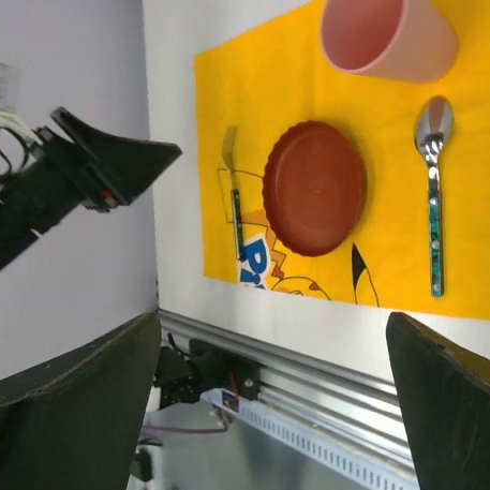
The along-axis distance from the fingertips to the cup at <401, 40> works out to 268 millimeters.
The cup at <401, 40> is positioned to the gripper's right.
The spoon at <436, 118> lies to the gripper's right.
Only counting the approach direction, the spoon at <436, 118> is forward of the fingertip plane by 309 millimeters.
